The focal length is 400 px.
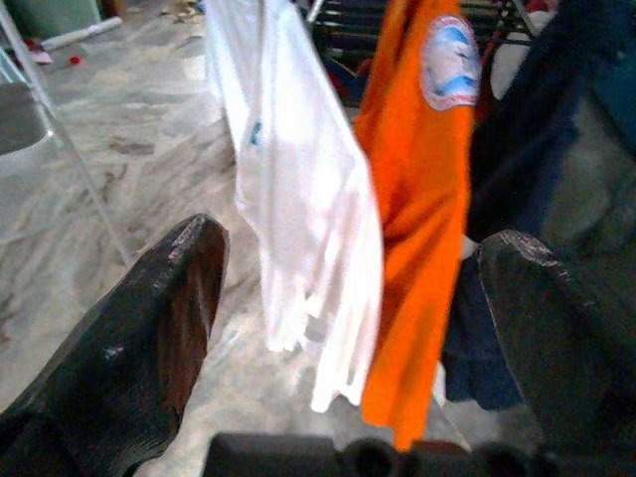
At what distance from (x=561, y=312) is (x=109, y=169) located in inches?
52.65

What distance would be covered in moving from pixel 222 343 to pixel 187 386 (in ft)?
2.754

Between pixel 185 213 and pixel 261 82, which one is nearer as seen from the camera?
pixel 261 82

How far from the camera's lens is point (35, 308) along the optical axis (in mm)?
906

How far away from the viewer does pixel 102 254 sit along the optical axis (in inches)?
39.44

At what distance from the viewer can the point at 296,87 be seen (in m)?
0.355

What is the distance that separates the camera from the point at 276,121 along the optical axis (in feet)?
1.282

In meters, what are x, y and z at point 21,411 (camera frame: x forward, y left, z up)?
(0.056, 0.041, -0.024)

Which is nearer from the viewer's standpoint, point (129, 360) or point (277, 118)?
point (129, 360)

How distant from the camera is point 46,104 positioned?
2.831 feet

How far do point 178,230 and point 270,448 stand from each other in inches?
2.02

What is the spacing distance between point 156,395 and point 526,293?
71 millimetres

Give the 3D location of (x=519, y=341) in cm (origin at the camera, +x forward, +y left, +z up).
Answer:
(8.5, -4.3, -2.3)

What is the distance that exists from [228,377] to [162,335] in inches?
32.43

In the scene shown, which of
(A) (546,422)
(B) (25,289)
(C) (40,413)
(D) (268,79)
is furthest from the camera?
(B) (25,289)

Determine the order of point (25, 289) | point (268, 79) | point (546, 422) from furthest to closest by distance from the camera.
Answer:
point (25, 289) → point (268, 79) → point (546, 422)

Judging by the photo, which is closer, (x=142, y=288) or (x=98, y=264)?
(x=142, y=288)

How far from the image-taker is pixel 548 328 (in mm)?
75

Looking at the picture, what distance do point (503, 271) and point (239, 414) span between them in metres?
0.792

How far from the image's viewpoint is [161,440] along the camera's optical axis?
2.70 inches

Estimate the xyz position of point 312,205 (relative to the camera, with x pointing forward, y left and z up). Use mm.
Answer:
(412, 5, 30)

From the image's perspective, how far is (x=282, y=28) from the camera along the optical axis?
1.136ft

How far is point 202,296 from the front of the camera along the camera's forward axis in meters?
0.079
